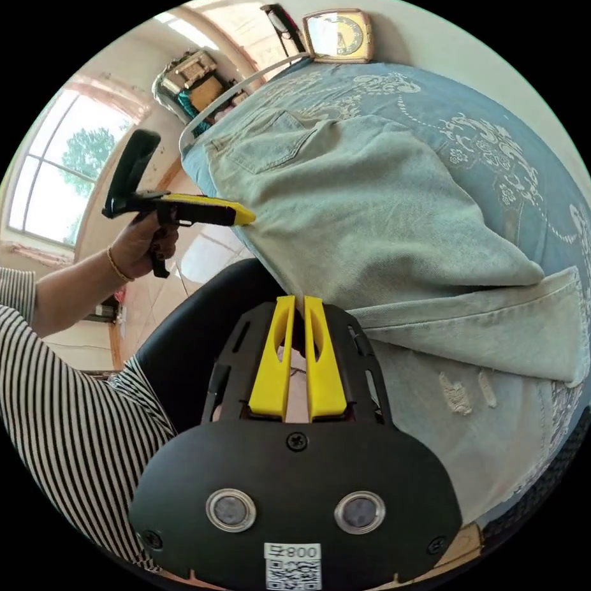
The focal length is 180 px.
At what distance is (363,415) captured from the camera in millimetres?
54

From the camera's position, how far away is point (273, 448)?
0.133ft

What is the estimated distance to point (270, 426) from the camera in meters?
0.05

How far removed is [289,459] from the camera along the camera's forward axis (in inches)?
1.49

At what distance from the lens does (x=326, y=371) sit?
0.07 metres

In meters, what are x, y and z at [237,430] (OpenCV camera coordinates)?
(-0.018, 0.041, 0.044)

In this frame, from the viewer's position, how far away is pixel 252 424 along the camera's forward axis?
0.152 ft

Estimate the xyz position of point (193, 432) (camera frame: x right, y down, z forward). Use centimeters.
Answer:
(-3.3, 4.4, 4.2)

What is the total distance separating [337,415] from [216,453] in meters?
0.04

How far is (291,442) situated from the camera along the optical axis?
4.3 cm

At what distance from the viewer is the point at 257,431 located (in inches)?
1.75

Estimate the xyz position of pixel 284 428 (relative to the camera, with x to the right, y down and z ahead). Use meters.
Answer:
(-0.004, 0.041, 0.046)

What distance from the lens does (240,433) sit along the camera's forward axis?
0.143 ft
